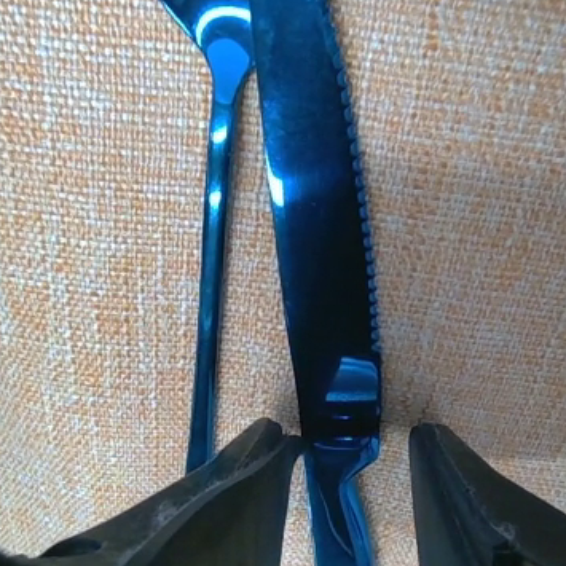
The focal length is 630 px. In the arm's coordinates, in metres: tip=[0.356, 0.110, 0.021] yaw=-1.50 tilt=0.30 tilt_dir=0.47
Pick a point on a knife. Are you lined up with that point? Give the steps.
Knife: at (318, 211)
Going straight down, the gripper lands at: (351, 426)
Error right in the image ~ -0.006 m
Error up in the image ~ 0.054 m
Image right, in the arm's axes = (cos(yaw), sin(yaw)) = (cos(-1.50), sin(-1.50)) = (0.071, -0.997)
Image up, in the arm's axes = (-sin(yaw), cos(yaw)) = (0.997, 0.071)
Move = error right * image right + error up * image up = -0.006 * (0.071, -0.997) + 0.054 * (0.997, 0.071) = (0.053, 0.010) m
Goal = tip + move = (0.356, 0.110) + (0.053, 0.010) = (0.409, 0.120) m
Distance to move = sqrt(0.053**2 + 0.010**2) = 0.054 m
Lined up (within 0.02 m)? 0.054 >= 0.02, so no
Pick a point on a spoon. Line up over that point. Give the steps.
Spoon: at (212, 259)
Going straight down, the gripper lands at: (351, 426)
Error right in the image ~ -0.030 m
Error up in the image ~ 0.041 m
Image right, in the arm's axes = (cos(yaw), sin(yaw)) = (cos(-1.50), sin(-1.50)) = (0.071, -0.997)
Image up, in the arm's axes = (-sin(yaw), cos(yaw)) = (0.997, 0.071)
Move = error right * image right + error up * image up = -0.030 * (0.071, -0.997) + 0.041 * (0.997, 0.071) = (0.039, 0.033) m
Goal = tip + move = (0.356, 0.110) + (0.039, 0.033) = (0.395, 0.143) m
Distance to move = sqrt(0.039**2 + 0.033**2) = 0.051 m
Already lined up (within 0.02 m)? 0.051 >= 0.02, so no
